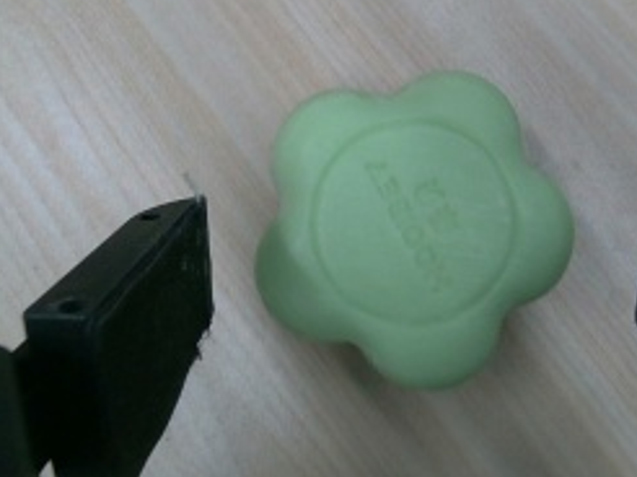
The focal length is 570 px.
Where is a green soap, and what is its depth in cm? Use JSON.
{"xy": [418, 239], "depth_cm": 10.6}
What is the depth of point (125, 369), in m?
0.067
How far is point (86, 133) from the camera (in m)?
0.143
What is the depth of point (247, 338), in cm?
13.8
